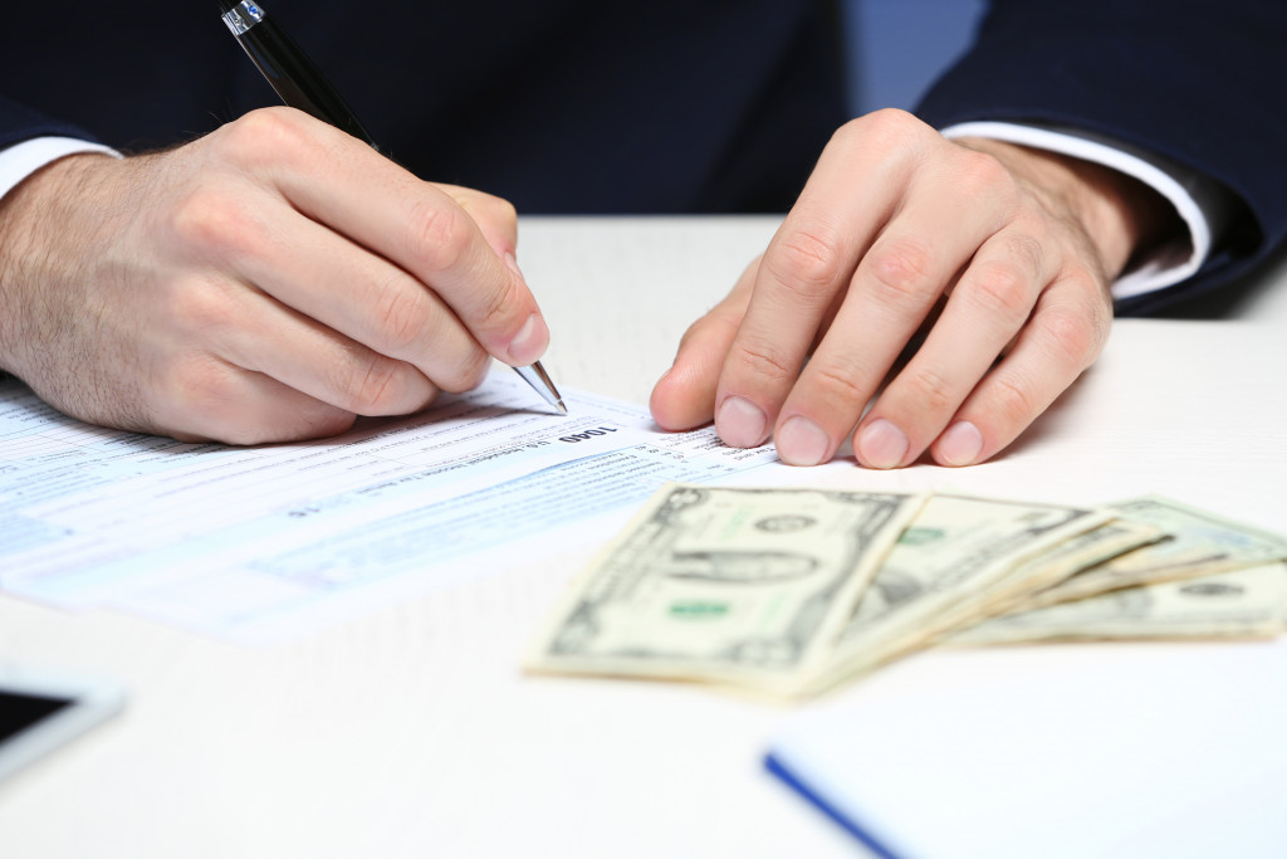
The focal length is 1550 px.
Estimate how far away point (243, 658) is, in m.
0.34
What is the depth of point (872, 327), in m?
0.45
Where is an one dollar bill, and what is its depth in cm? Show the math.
Location: (724, 585)
Opposite edges: (534, 650), (924, 499)
Size in the image = sqrt((924 - 534)^2 + (650 - 499)^2) = 418 px
Physical size: about 9.5 cm
Depth = focal length * physical size / size in the image = 1550 * 9.5 / 418 = 35.2 cm
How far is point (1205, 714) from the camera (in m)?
0.32
